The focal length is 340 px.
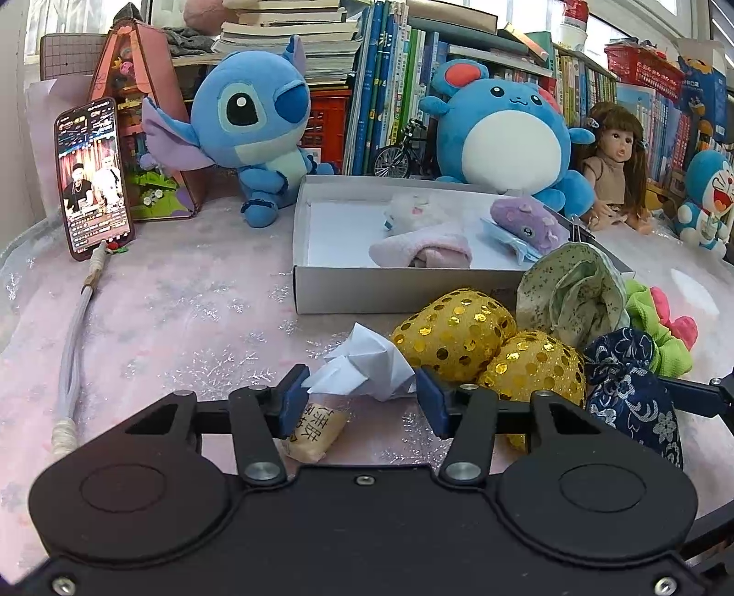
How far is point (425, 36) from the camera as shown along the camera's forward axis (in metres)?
0.418

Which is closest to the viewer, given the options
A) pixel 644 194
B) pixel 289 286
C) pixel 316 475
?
pixel 316 475

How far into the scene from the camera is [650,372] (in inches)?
5.15

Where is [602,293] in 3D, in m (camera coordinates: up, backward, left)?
(-0.003, -0.165, -0.138)

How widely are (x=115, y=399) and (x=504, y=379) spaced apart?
199mm

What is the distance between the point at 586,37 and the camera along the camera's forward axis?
49.6cm

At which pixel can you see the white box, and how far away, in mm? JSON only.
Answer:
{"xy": [391, 293], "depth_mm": 213}

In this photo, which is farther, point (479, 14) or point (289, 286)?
point (479, 14)

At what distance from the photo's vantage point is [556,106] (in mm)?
418

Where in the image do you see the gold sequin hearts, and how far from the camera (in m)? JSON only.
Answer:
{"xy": [458, 330], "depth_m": 0.168}

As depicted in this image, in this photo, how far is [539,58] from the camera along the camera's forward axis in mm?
447

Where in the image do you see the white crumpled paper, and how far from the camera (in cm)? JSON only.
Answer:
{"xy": [367, 362], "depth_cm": 13.2}

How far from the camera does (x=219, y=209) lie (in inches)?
14.33

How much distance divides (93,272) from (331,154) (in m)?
0.356

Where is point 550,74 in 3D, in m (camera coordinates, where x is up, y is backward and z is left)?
(0.377, -0.449, -0.328)

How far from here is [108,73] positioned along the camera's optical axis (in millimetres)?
231

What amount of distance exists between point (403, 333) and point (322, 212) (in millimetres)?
223

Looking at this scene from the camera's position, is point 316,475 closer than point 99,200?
Yes

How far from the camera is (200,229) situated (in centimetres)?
31.5
